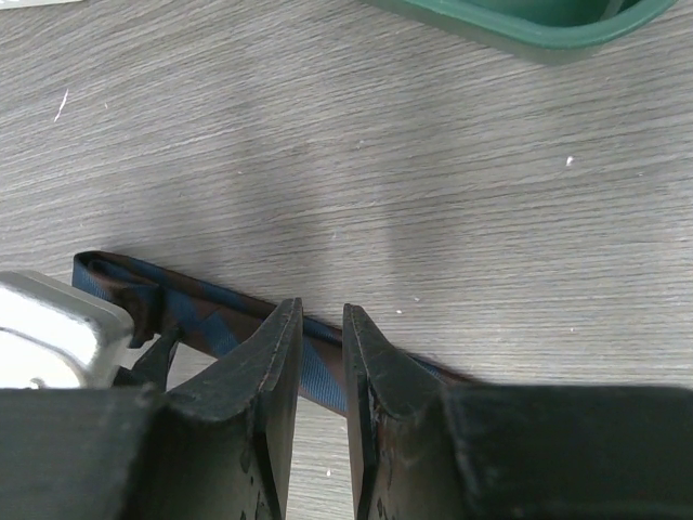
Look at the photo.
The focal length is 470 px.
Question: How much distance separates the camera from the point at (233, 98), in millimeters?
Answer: 255 mm

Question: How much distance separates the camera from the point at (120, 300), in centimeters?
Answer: 27.5 cm

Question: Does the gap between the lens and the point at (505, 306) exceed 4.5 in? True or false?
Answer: true

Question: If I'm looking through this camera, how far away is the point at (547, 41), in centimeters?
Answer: 12.1 cm

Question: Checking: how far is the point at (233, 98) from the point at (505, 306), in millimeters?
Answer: 178 mm

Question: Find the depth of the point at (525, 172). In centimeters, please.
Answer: 20.6 cm

